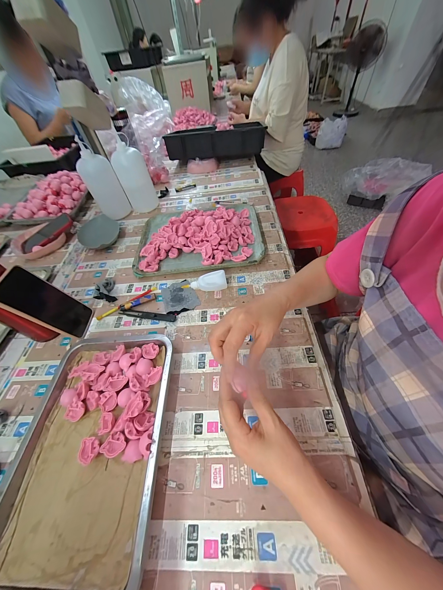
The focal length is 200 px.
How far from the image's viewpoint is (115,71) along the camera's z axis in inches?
52.36

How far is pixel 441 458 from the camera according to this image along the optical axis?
7.27 inches

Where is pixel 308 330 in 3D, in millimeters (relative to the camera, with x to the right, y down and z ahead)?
(164, 67, 378)

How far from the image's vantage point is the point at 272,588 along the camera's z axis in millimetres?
205

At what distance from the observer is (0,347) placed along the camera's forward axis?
42.8 centimetres

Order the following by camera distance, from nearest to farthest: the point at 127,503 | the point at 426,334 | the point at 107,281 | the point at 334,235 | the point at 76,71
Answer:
the point at 426,334
the point at 127,503
the point at 107,281
the point at 76,71
the point at 334,235

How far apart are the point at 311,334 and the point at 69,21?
1.024 m

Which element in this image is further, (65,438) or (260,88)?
(260,88)

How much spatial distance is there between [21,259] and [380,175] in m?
2.086

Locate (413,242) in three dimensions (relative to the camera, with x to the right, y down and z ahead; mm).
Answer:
(204, -56, 212)

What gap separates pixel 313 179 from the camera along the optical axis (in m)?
2.011

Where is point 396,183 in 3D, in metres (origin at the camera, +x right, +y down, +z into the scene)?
(1.275, -0.816, 1.455)

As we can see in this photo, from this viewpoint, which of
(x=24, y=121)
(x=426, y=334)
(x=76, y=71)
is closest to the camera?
(x=426, y=334)

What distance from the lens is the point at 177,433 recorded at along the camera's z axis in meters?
0.301

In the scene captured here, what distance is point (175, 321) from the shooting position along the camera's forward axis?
0.422 m

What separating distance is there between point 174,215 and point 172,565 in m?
0.710

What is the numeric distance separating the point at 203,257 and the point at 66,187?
2.035 ft

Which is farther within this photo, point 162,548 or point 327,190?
point 327,190

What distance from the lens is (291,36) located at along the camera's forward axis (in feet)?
2.769

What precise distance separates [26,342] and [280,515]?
0.550 metres

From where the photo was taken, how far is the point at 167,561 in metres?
0.226

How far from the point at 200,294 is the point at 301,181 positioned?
4.160 feet

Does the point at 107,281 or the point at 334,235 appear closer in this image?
the point at 107,281
